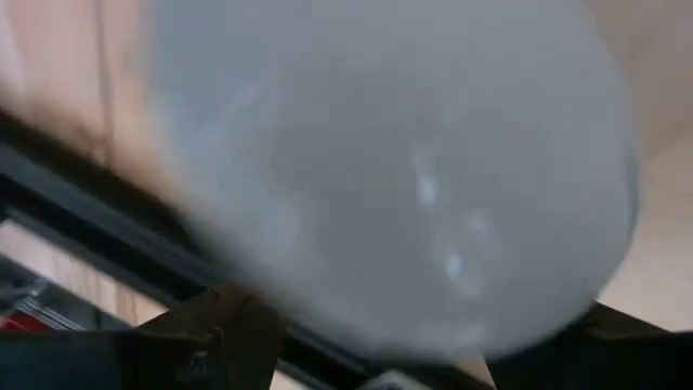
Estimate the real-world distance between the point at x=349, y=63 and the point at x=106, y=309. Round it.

roughly 12 in

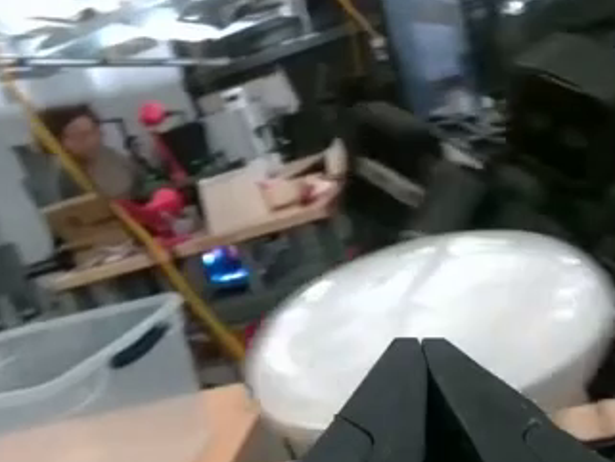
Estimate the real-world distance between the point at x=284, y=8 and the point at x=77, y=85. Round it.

roughly 74 in

